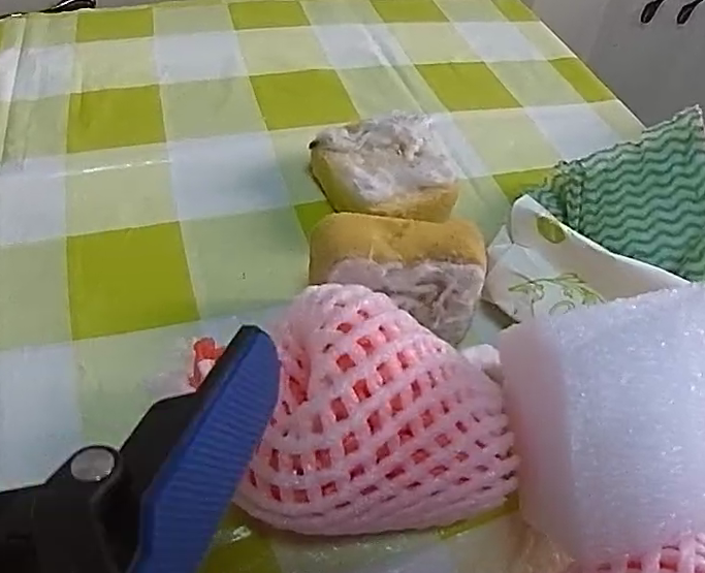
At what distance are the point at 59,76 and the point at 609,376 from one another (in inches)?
13.98

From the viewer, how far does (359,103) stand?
375 millimetres

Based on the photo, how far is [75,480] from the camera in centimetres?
8.3

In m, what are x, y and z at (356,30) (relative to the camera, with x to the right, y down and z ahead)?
(-0.001, -0.181, 0.431)

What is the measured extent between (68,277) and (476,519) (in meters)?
0.196

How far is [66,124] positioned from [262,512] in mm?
251

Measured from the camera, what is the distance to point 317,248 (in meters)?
0.240

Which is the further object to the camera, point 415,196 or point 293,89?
point 293,89

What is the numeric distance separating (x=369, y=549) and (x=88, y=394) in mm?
120

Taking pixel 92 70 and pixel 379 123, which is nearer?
pixel 379 123

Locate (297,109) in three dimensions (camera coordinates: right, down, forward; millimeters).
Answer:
(-34, -101, 362)

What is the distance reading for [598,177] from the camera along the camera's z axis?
0.974 feet

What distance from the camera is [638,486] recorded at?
147mm

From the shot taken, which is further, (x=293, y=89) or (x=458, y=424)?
(x=293, y=89)

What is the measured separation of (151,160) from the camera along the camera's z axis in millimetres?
320

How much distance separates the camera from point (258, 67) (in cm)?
38.5

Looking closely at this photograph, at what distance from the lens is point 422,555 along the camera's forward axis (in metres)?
0.213
